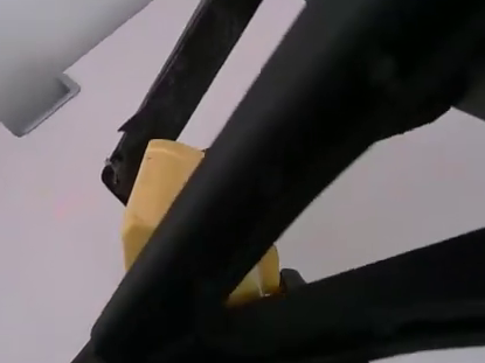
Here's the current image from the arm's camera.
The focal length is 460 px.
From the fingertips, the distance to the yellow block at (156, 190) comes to 3.9cm.
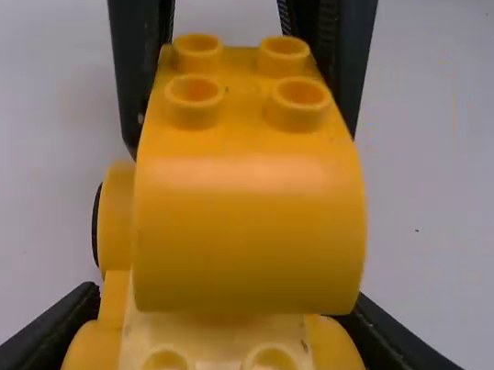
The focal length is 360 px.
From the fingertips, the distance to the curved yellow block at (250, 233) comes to 5.1cm.
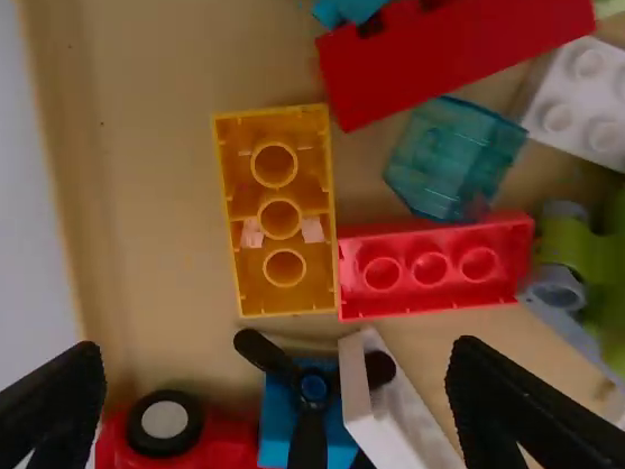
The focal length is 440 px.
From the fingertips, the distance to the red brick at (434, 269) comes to 8.1cm.
